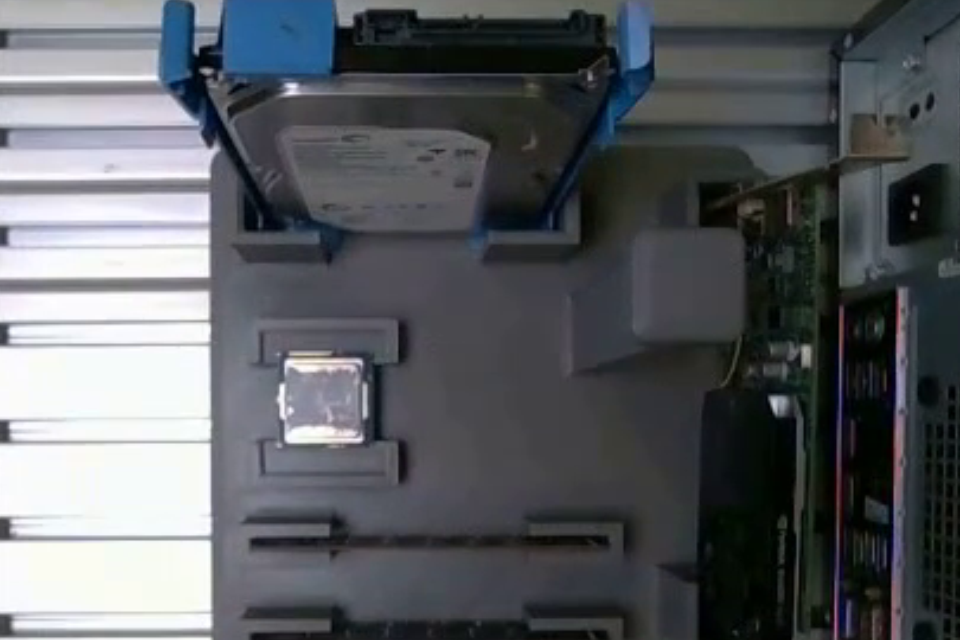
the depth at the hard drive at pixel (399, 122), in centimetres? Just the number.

24.5

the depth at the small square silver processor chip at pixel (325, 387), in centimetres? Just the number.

35.8

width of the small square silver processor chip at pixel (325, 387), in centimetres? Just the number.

3.4

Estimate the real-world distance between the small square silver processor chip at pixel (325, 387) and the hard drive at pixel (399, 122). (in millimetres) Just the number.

132

